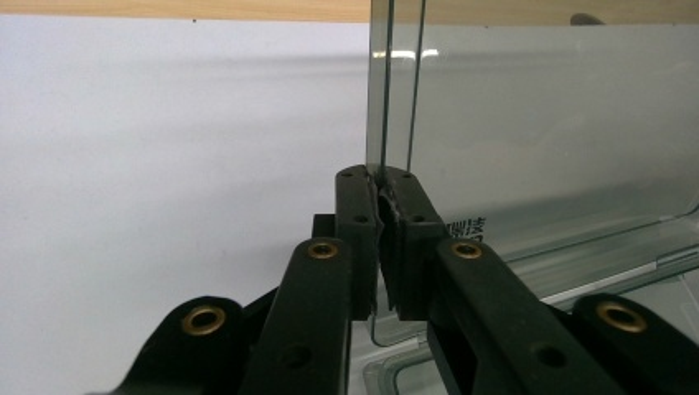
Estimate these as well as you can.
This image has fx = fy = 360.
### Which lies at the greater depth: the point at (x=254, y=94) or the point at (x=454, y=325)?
the point at (x=254, y=94)

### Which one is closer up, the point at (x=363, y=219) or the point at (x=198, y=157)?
The point at (x=363, y=219) is the nearer one.

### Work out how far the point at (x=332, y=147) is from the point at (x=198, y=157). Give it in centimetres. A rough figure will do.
Around 7 centimeters, point to point.

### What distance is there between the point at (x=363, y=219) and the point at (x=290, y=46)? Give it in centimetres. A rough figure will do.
That's roughly 16 centimeters.

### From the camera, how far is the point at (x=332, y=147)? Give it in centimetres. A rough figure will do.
Somewhere near 19 centimeters.

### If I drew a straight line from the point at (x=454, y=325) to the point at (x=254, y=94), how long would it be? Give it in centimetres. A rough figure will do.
Roughly 16 centimeters.

